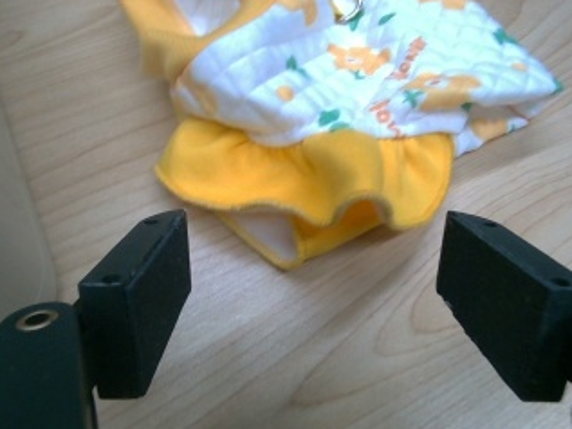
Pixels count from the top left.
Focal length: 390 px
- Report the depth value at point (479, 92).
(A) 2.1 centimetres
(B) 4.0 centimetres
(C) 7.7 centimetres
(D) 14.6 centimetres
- (D) 14.6 centimetres
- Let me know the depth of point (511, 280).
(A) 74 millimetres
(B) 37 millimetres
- (A) 74 millimetres
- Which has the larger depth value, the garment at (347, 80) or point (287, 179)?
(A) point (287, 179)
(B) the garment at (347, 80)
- (B) the garment at (347, 80)
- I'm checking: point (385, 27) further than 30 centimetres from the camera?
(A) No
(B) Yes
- (A) No
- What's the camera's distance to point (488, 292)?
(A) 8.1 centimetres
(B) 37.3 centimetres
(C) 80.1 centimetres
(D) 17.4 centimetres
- (A) 8.1 centimetres
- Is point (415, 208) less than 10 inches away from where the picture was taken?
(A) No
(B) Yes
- (B) Yes
